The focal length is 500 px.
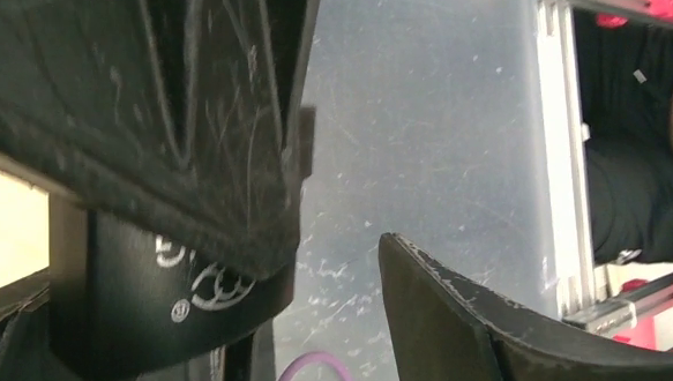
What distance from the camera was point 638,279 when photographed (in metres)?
0.784

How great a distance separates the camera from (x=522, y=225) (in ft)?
1.900

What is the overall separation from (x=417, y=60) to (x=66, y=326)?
439 mm

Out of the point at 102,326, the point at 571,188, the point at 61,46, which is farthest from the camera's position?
the point at 571,188

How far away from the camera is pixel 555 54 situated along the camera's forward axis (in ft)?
2.097

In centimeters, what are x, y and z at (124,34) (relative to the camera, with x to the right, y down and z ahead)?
(-2.4, -1.8, 5.4)

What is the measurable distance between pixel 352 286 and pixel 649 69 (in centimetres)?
73.3

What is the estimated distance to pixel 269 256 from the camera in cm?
9.2

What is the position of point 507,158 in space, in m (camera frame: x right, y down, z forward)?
(0.186, -0.036, 0.567)

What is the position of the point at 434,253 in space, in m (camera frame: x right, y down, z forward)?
(0.091, 0.059, 0.486)

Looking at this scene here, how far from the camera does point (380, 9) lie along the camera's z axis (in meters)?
0.448

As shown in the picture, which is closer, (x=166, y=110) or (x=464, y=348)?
(x=166, y=110)

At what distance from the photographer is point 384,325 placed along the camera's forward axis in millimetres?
443

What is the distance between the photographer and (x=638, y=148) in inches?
32.83

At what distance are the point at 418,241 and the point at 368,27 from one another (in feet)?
0.658

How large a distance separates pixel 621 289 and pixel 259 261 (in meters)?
0.791

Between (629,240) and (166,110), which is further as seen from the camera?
(629,240)

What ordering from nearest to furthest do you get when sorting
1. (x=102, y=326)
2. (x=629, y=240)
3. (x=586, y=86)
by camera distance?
1. (x=102, y=326)
2. (x=629, y=240)
3. (x=586, y=86)

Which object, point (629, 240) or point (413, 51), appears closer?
point (413, 51)

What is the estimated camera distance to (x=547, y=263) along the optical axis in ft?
2.000

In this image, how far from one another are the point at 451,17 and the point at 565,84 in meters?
0.218

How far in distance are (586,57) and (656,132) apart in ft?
0.572

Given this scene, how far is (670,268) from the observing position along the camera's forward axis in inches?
33.13
